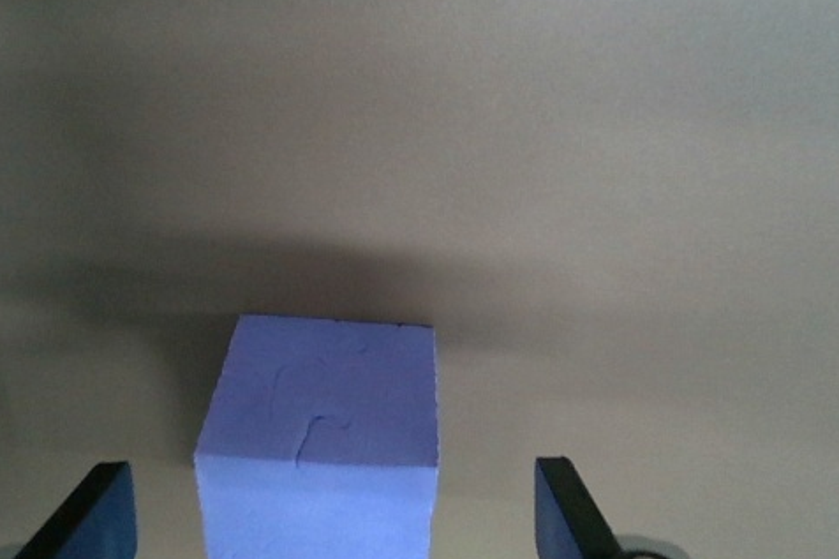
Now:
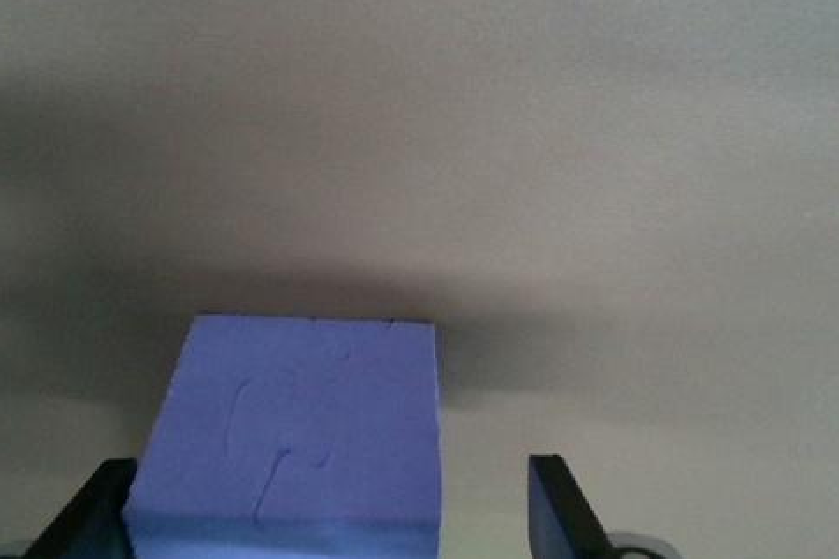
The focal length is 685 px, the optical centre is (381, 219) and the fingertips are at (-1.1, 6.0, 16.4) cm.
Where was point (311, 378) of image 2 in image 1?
[336, 365]
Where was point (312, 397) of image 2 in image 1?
[337, 372]
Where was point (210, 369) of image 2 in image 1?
[255, 356]
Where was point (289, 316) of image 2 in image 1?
[317, 318]
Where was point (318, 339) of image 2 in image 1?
[341, 336]
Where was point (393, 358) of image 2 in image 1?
[402, 353]
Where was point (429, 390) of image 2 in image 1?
[430, 377]
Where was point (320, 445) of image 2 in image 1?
[345, 413]
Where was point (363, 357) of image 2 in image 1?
[378, 350]
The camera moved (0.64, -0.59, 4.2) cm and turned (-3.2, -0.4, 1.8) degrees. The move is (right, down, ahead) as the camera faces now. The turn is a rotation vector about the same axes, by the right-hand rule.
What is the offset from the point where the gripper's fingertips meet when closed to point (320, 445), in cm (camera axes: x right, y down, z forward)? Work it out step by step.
Match in image 1: (345, 413)
Lens distortion: small
Without the rotation = (345, 413) rotated by (3.2, 0.4, -1.8) degrees = (356, 373)
Disparity in y = 373 − 445 = -72 px
Pixels from centre = 373 − 219 = 154 px
Depth = (focal length × move down − pixels from centre × move ahead) / disparity = (685 × (-0.59) − 154 × 4.2) / (-72) = (-404.15 − 646.8) / (-72) = -1050.95 / (-72) = 14.6 cm
Right of the camera = (x − centre x) × depth / focal length = (320 − 381) × 14.6 / 685 = -1.3 cm
Down from the camera = (y − centre y) × depth / focal length = (445 − 219) × 14.6 / 685 = 4.8 cm
Offset = (right, down, depth) − fingertips = (-1.3, 4.8, 14.6) − (-1.1, 6.0, 16.4) = (-0.2, -1.2, -1.8) cm
Is that point where the fingertips would close? maybe
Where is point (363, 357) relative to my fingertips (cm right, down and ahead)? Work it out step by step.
Match in image 1: (378, 350)
Lens distortion: small
Without the rotation = (378, 350) rotated by (3.2, 0.4, -1.8) degrees = (386, 311)
Disparity in y = 311 − 357 = -46 px
Pixels from centre = 311 − 219 = 92 px
Depth = (focal length × move down − pixels from centre × move ahead) / disparity = (685 × (-0.59) − 92 × 4.2) / (-46) = (-404.15 − 386.4) / (-46) = -790.55 / (-46) = 17.2 cm
Right of the camera = (x − centre x) × depth / focal length = (363 − 381) × 17.2 / 685 = -0.5 cm
Down from the camera = (y − centre y) × depth / focal length = (357 − 219) × 17.2 / 685 = 3.5 cm
Offset = (right, down, depth) − fingertips = (-0.5, 3.5, 17.2) − (-1.1, 6.0, 16.4) = (0.6, -2.5, 0.8) cm
Is that point where the fingertips would close? no
